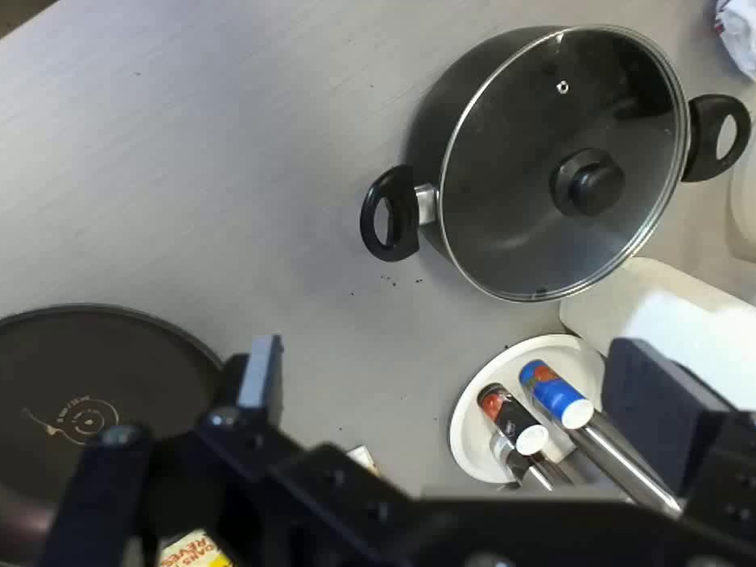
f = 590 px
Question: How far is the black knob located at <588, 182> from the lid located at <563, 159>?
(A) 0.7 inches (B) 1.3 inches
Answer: B

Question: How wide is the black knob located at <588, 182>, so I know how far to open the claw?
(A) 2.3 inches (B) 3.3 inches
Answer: A

